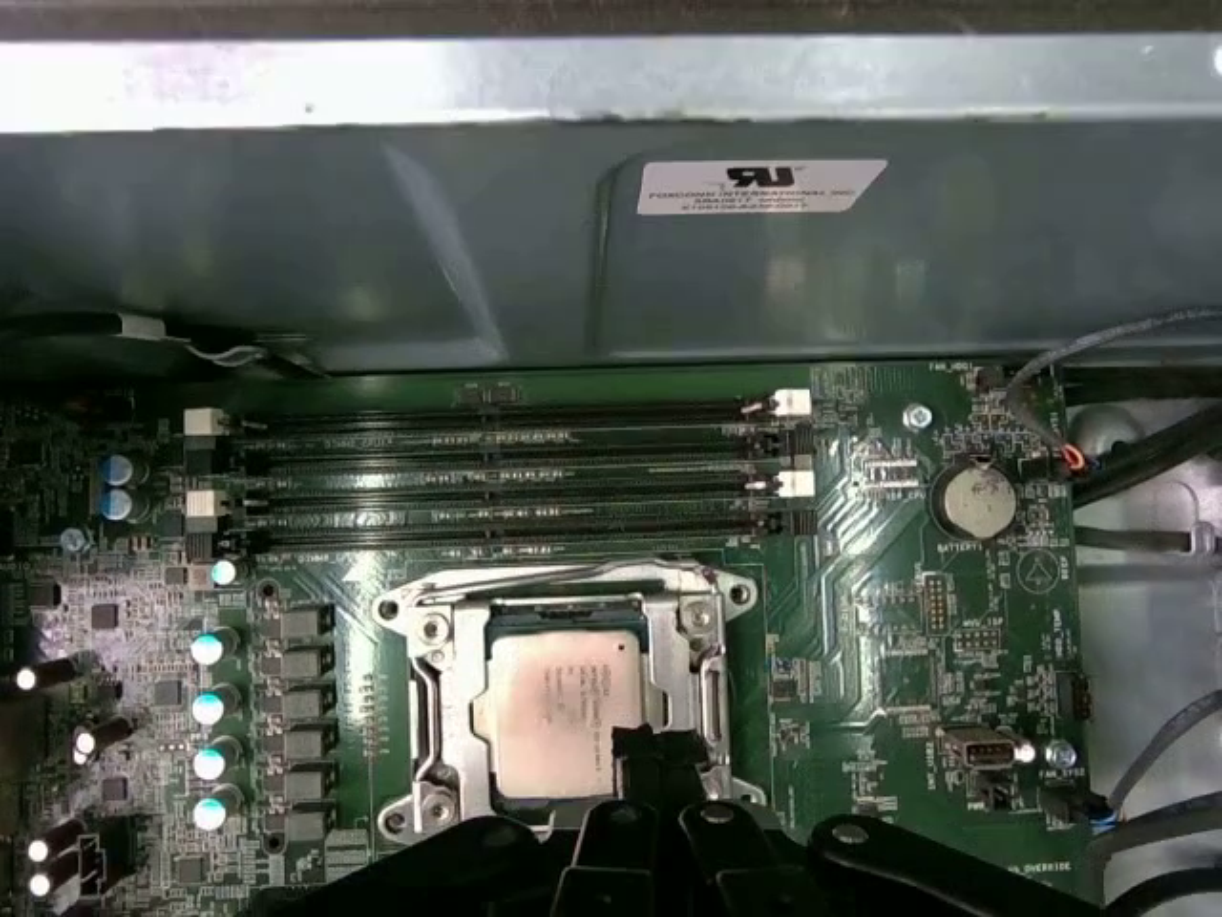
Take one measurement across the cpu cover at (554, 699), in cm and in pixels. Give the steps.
Physical size ≈ 8.3 cm
Edges: (410, 707), (727, 690)
Size in pixels = √((727 - 410)² + (707 - 690)²) = 317 px
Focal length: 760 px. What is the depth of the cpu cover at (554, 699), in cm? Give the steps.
Depth = focal length × physical size / size in pixels = 760 × 8.3 / 317 = 19.9 cm
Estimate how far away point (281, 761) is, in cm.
19.7
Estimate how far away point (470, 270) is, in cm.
13.1
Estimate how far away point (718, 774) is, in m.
0.198
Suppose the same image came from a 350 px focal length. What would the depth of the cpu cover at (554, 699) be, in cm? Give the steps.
Depth = focal length × physical size / size in pixels = 350 × 8.3 / 317 = 9.2 cm
